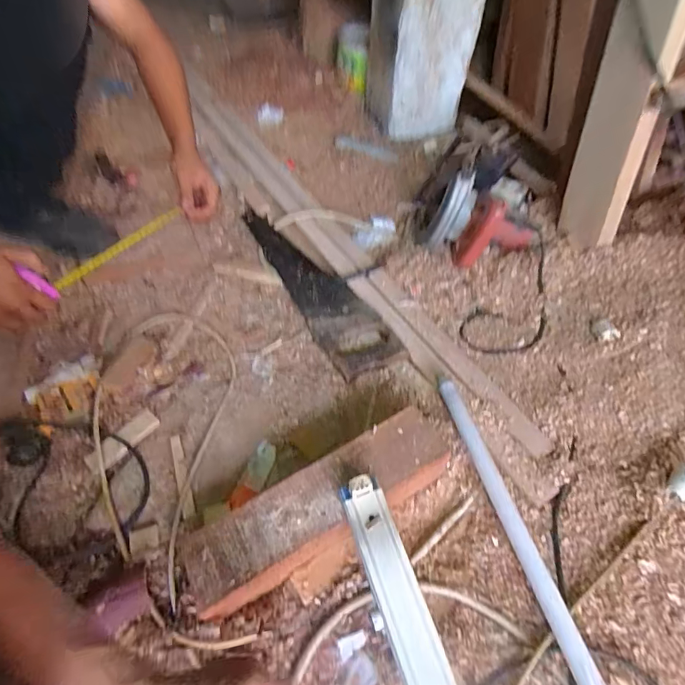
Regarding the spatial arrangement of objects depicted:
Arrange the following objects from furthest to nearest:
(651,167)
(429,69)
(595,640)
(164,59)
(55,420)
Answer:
(429,69) → (651,167) → (164,59) → (55,420) → (595,640)

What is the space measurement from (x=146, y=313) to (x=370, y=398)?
1.505 feet

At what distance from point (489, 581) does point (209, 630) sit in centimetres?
33.1

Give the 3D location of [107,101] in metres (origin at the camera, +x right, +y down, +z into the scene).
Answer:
(-0.728, -0.745, 1.387)

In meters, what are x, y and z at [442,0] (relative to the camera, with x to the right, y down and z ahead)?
(0.240, -0.821, 1.078)

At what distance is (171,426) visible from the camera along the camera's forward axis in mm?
702

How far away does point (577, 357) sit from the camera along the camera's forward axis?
74.1 centimetres

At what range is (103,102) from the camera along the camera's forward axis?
4.557 ft

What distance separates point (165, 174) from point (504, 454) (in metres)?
1.161

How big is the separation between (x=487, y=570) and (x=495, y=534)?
0.046 meters

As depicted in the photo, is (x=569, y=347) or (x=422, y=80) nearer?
(x=569, y=347)

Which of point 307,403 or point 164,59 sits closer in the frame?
point 307,403

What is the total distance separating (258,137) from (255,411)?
1.037 metres

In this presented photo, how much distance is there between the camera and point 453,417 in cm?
66.3

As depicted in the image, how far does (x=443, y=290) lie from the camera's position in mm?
887

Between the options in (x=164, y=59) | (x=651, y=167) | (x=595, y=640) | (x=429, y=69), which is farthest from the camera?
(x=429, y=69)

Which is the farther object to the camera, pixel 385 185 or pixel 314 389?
pixel 385 185

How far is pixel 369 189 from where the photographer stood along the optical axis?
1.166 m

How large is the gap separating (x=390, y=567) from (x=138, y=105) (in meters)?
1.479

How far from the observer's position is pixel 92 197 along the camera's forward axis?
3.765ft

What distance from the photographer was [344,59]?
1.501 metres

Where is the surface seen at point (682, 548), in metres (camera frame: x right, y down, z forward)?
(0.411, 0.249, 0.542)

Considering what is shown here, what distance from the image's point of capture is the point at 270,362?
2.584 ft
